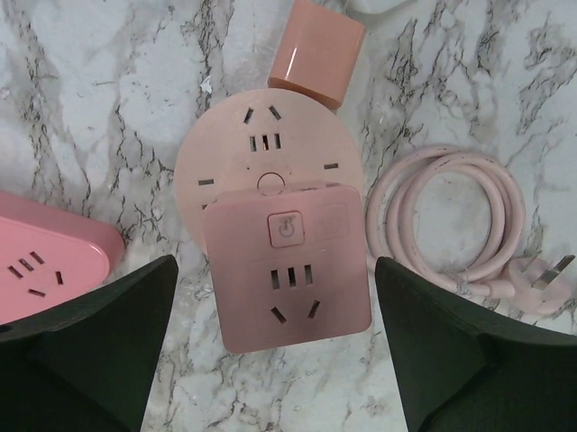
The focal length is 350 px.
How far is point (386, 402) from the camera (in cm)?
24.4
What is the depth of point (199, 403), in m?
0.229
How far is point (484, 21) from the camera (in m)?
0.216
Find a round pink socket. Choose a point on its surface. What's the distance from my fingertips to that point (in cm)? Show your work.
Where the fingertips would meet: at (275, 265), depth ≈ 14.9 cm
Round pink socket: at (267, 137), depth ≈ 18.3 cm
Forward = object depth − fingertip depth = 18.3 − 14.9 = 3.4 cm
Right of the fingertips ≈ -0.6 cm
Down from the fingertips ≈ -6.2 cm
Distance = √(forward² + right² + down²) = √(3.4² + (-0.6)² + (-6.2)²) = 7.1 cm
